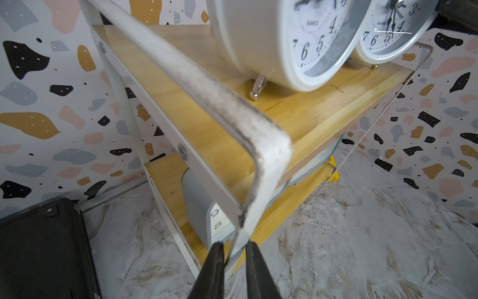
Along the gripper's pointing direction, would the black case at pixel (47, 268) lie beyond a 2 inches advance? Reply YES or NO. YES
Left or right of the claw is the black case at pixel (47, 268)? The answer is left.
